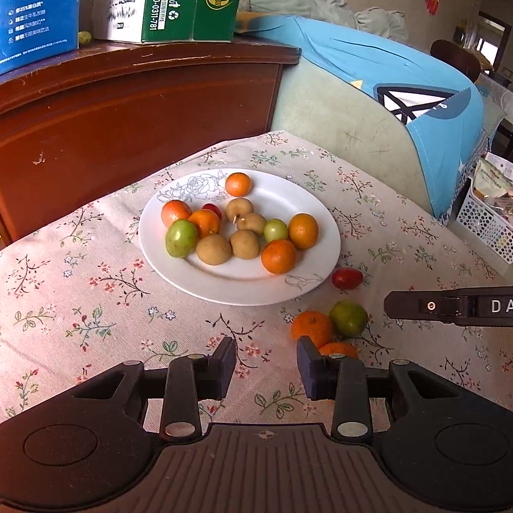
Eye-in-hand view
Between the dark wooden cabinet and the white basket, the nearer to the camera turns out to be the dark wooden cabinet.
In this image, the depth of the white plate is roughly 25.9 centimetres.
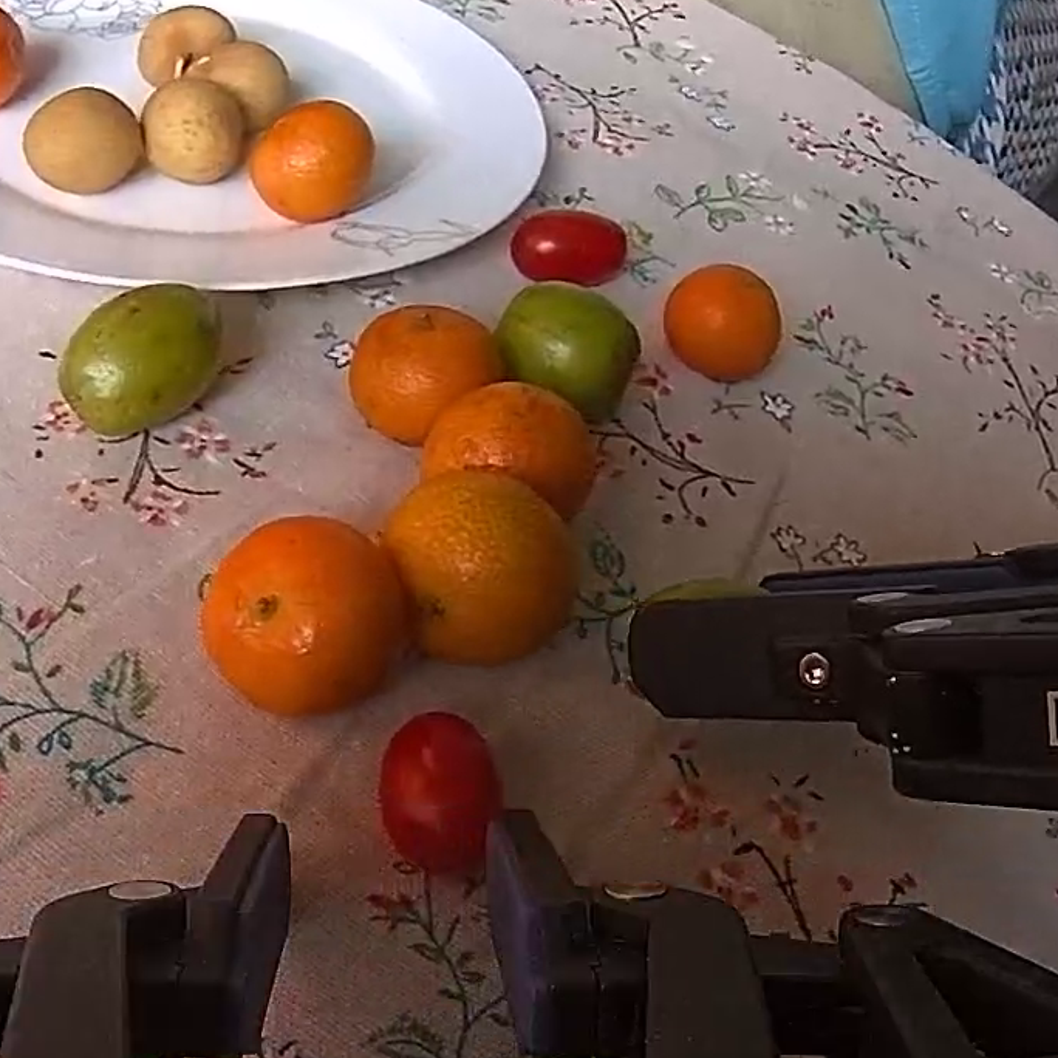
In this image, the depth of the cherry tomato is roughly 17.5 centimetres.
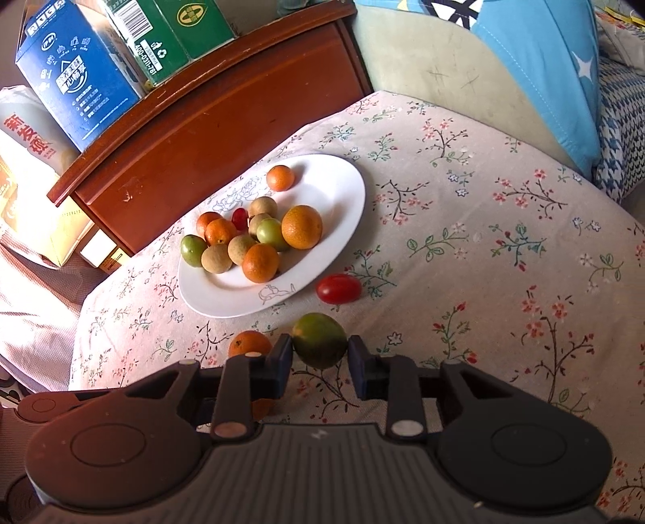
In this image, the depth of the green fruit is roughly 13.2 centimetres.
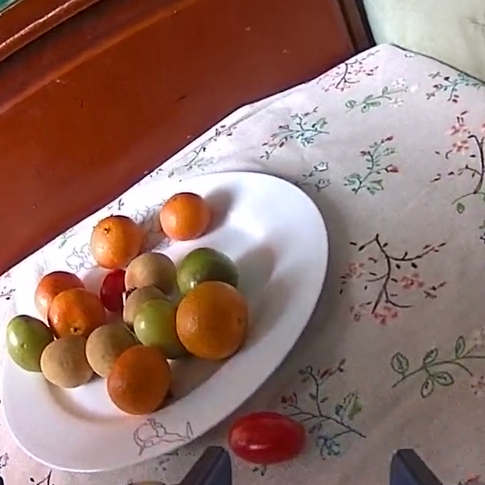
In this image, the depth of the cherry tomato is roughly 21.5 centimetres.
